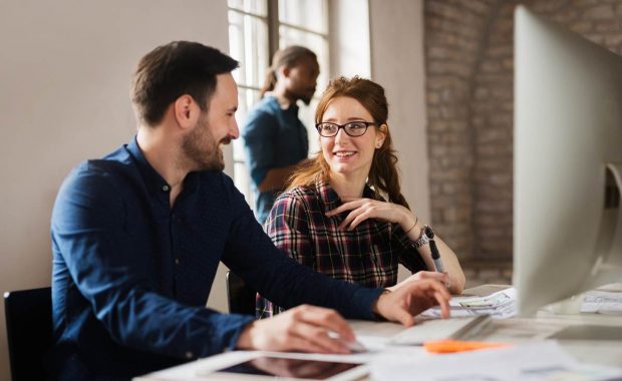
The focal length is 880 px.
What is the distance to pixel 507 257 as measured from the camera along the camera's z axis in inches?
237

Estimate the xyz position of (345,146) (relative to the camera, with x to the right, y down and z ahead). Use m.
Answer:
(0.10, -0.12, 2.49)

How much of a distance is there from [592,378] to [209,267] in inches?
36.7

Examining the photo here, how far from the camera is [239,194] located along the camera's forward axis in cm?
196

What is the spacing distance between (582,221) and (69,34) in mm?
1978

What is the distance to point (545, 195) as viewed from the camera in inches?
46.9

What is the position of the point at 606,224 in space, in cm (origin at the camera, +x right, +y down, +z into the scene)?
(45, 5, 133)

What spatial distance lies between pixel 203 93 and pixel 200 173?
19 centimetres

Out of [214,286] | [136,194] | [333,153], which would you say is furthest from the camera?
[214,286]

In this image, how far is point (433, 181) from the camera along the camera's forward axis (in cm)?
572

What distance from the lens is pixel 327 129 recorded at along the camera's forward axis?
2.54 m

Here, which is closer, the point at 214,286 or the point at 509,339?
the point at 509,339

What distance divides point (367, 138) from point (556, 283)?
1.31m

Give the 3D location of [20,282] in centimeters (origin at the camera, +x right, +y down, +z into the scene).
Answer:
(-84, 27, 256)

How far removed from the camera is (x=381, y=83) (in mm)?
5129

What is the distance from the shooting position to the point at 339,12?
5.10 metres

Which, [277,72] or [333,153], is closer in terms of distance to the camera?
[333,153]

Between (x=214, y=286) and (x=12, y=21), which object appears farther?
(x=214, y=286)

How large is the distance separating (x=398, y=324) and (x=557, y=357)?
0.51 metres

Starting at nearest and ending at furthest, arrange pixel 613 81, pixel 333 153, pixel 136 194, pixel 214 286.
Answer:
pixel 613 81, pixel 136 194, pixel 333 153, pixel 214 286

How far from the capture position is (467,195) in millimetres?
6020

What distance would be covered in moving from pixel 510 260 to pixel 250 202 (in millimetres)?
2395

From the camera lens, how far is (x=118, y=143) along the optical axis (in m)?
2.99
